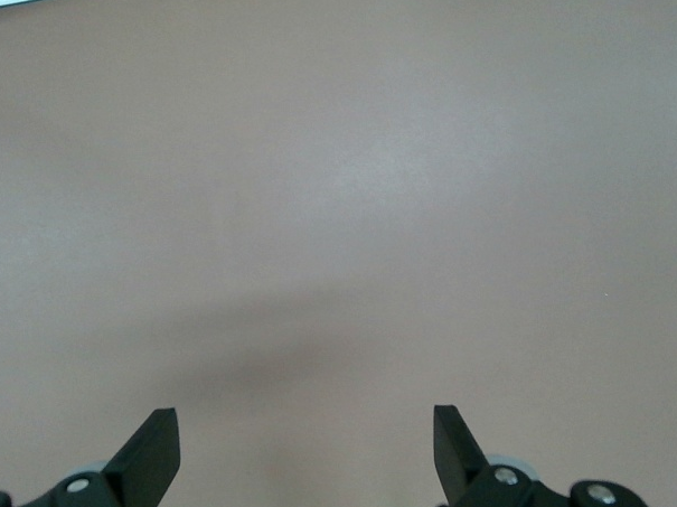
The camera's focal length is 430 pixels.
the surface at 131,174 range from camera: 65 cm
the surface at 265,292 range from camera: 66 cm
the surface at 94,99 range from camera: 65 cm
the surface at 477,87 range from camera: 64 cm
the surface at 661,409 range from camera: 67 cm
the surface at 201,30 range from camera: 64 cm
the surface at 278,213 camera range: 66 cm
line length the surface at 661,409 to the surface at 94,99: 99 cm
